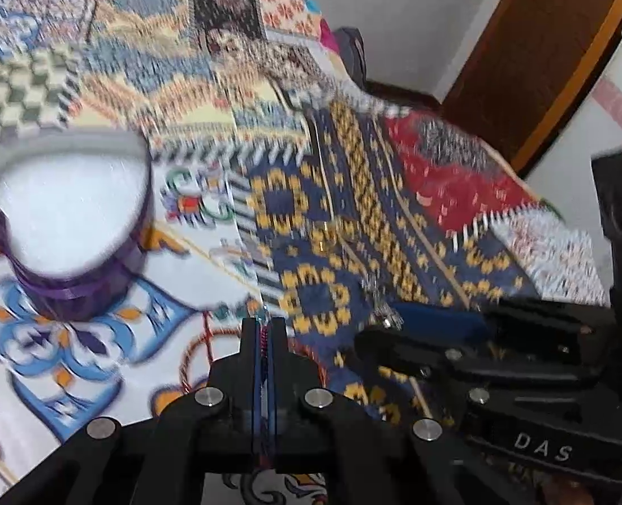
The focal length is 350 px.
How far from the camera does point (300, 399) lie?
0.080m

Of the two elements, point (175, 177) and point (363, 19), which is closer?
point (175, 177)

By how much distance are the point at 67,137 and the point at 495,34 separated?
2.241 metres

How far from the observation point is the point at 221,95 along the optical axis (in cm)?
23.1

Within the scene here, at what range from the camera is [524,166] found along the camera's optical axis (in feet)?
3.529

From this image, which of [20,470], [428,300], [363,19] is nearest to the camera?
[20,470]

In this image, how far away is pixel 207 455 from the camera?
2.55 inches

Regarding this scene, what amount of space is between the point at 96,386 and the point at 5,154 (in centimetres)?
12.7

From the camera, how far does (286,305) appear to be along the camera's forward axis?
0.176 meters

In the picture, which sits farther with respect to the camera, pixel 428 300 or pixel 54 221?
pixel 428 300

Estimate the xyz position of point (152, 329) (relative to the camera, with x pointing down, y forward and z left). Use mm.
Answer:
(34, 137, 68)

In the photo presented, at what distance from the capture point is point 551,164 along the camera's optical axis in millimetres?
994

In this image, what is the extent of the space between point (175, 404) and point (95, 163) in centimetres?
13.5

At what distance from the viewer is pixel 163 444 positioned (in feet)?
0.195

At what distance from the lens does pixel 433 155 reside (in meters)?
0.315

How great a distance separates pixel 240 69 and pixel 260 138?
102 mm

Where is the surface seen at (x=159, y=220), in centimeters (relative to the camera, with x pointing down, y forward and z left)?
(-1.7, 17.3, 8.1)

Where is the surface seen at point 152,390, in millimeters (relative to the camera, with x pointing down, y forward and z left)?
(56, 120, 62)

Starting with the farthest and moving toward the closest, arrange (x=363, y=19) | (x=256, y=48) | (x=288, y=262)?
(x=363, y=19), (x=256, y=48), (x=288, y=262)

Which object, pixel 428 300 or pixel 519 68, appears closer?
pixel 428 300

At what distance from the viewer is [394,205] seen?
0.271m

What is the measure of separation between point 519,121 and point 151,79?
1902 millimetres

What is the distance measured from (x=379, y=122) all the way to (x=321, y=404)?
275mm
